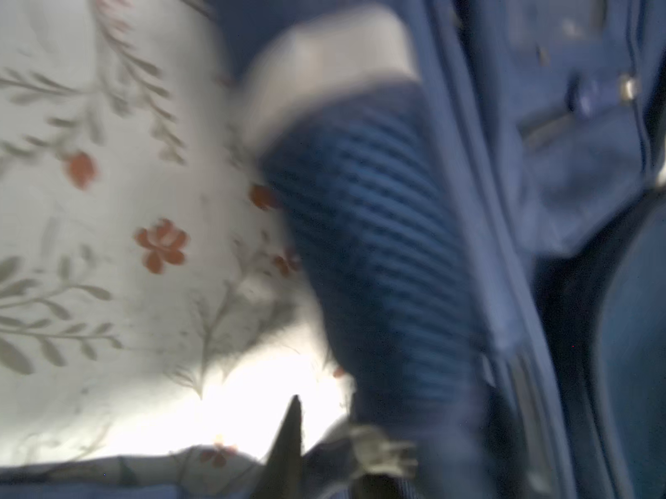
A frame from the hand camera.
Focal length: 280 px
In camera coordinates, pixel (227, 297) has a depth of 4 in.
In this image, the depth of pixel (256, 237) is roughly 4 in.
The distance from the camera to pixel (118, 414) is 4 in.
In this image, the depth of pixel (0, 79) is roughly 3 in.
The Euclidean distance from pixel (206, 59) to pixel (227, 297) measures 3 in.
